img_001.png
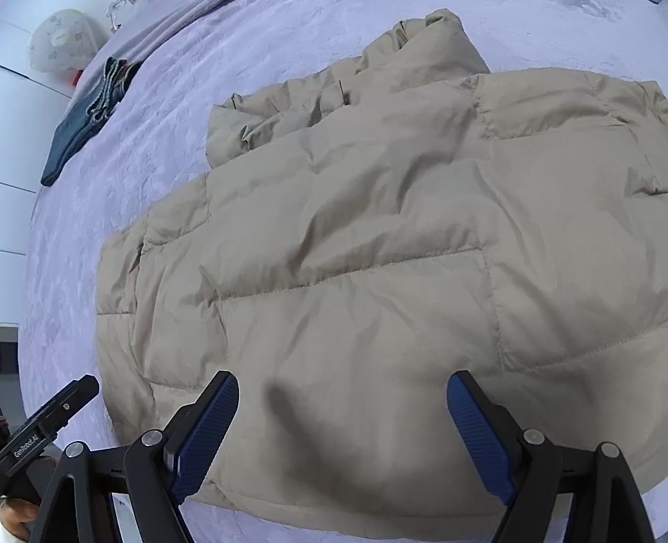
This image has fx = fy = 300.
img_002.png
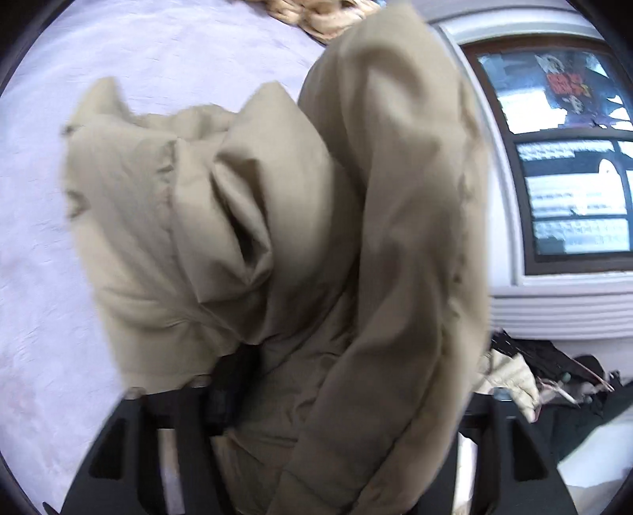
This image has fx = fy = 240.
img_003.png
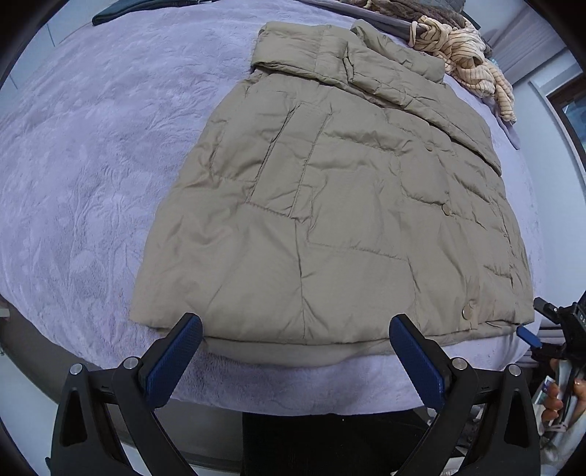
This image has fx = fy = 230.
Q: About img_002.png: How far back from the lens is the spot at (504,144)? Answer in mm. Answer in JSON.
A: {"answer_mm": 748}
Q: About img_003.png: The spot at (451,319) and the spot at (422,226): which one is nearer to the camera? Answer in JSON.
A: {"answer": "spot at (451,319)"}
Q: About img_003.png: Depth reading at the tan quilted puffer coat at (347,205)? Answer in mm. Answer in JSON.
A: {"answer_mm": 189}
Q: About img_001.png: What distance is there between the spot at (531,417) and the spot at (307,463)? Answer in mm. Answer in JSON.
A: {"answer_mm": 121}
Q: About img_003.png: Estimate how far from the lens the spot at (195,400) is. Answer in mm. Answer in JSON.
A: {"answer_mm": 128}
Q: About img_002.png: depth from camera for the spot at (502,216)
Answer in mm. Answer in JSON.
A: {"answer_mm": 838}
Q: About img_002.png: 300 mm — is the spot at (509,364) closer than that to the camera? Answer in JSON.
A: {"answer": false}
